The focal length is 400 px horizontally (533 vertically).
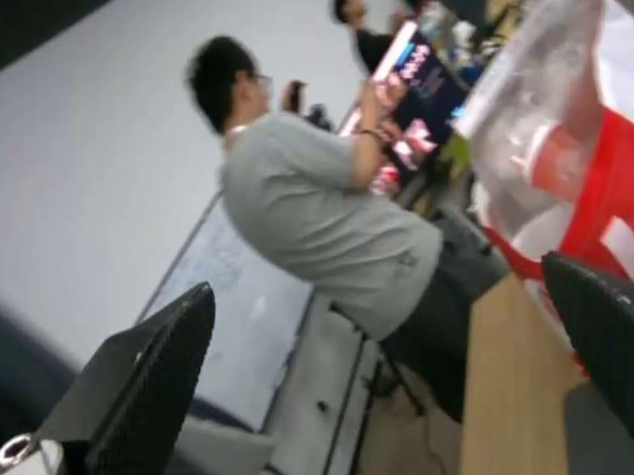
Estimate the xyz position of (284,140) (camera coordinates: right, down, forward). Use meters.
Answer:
(-0.079, -0.185, 1.020)

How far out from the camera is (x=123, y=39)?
313.4cm

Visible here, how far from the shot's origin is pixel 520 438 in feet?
2.163

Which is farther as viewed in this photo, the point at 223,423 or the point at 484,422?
the point at 223,423

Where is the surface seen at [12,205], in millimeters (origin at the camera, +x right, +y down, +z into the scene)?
(-1838, -146, 2494)

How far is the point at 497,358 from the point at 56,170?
2.815 meters

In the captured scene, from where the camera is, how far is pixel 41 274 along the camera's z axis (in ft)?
8.007

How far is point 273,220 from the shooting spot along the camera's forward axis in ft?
3.564

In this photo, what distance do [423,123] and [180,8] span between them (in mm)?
2688

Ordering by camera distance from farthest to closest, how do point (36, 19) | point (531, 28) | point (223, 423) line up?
point (36, 19)
point (223, 423)
point (531, 28)

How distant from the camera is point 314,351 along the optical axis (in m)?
3.083

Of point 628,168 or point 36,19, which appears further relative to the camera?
point 36,19

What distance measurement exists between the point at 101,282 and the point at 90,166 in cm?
63.3

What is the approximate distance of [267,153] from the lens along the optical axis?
3.374ft

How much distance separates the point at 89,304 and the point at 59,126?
0.968 meters

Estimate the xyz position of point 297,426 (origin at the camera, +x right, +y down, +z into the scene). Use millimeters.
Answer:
(-133, 1043, 2882)

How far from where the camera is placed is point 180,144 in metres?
3.052

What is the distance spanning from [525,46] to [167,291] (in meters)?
2.340

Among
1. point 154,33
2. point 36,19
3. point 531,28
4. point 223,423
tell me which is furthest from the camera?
point 154,33

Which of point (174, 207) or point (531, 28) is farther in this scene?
point (174, 207)

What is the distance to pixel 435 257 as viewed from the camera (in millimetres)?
1106

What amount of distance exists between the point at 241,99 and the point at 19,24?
2.468 m

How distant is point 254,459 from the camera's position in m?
1.522
